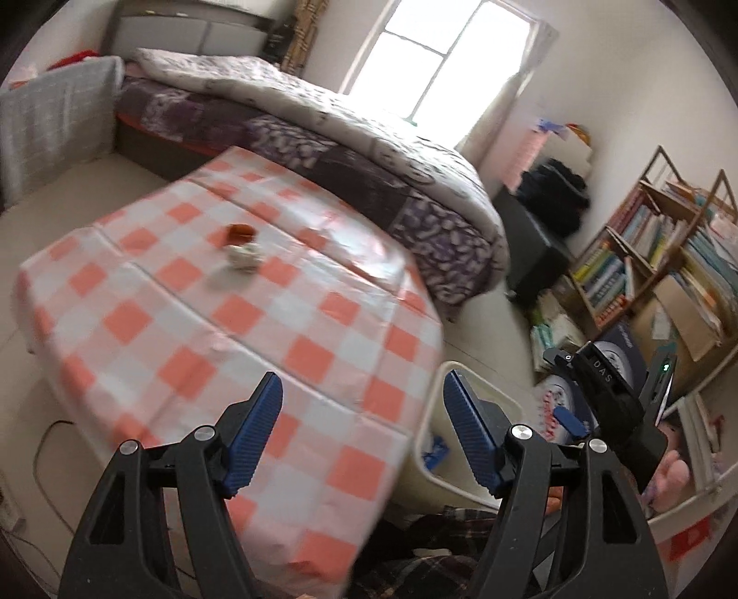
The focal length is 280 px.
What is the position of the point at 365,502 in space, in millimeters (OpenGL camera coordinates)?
(2, -221, -263)

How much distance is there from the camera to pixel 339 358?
38.5 cm

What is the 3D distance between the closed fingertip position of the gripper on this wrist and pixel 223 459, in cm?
7.5

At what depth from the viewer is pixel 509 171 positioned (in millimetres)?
2126

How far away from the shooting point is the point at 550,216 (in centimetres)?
154.6

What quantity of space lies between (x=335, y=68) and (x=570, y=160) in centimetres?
228.3

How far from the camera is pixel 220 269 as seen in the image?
1.287 ft

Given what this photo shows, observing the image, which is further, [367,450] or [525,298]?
[525,298]

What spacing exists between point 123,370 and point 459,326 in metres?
1.027

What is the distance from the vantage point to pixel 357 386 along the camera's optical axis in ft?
1.206

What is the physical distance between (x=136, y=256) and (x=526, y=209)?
197.0cm

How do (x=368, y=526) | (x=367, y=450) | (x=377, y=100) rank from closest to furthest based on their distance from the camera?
1. (x=368, y=526)
2. (x=367, y=450)
3. (x=377, y=100)

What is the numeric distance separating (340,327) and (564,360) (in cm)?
30.6

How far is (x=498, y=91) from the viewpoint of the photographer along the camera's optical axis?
1747mm

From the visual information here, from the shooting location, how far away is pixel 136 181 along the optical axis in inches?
31.39

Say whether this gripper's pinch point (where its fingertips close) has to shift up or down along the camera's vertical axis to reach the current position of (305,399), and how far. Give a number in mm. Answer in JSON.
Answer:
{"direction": "down", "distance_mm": 78}

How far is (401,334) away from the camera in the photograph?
470mm

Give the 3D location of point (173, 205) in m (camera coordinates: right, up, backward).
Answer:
(-0.364, 0.191, -0.430)

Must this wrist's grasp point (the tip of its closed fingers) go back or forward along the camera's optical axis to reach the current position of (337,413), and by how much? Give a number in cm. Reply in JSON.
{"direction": "forward", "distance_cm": 19.8}

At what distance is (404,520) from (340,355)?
0.411m

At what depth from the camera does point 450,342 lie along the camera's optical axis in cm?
95.2

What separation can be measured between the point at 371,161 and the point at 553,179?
4.964 feet

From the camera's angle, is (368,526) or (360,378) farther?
(360,378)

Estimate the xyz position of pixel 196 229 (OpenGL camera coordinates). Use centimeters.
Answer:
(-29.0, 13.2, -41.9)

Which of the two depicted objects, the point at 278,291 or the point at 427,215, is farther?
the point at 427,215

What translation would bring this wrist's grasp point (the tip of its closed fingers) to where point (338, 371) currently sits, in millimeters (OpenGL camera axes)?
(-34, -52, -240)

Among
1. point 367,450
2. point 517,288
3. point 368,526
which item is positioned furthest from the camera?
point 517,288
